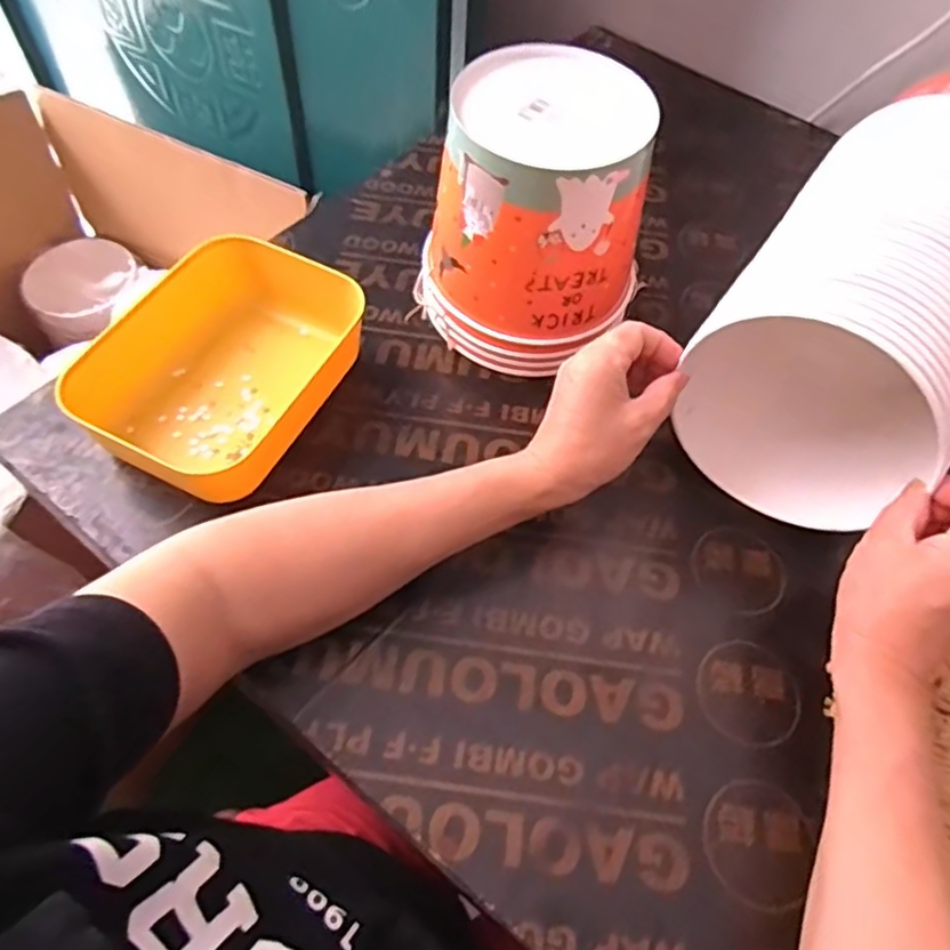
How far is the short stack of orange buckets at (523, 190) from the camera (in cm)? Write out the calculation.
Opposite edges: (569, 45), (510, 375)
Real size ≈ 24.5 cm
Size in pixels = √((569 - 510)² + (375 - 45)²) = 335 px
Focal length ≈ 690 px
Distance = focal length · real size / size in pixels = 690 · 24.5 / 335 = 50.5 cm
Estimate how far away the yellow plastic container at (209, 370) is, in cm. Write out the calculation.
Opposite edges: (295, 252), (128, 464)
Real size ≈ 19.3 cm
Size in pixels = √((295 - 128)² + (464 - 252)²) = 270 px
Distance = focal length · real size / size in pixels = 690 · 19.3 / 270 = 49.3 cm
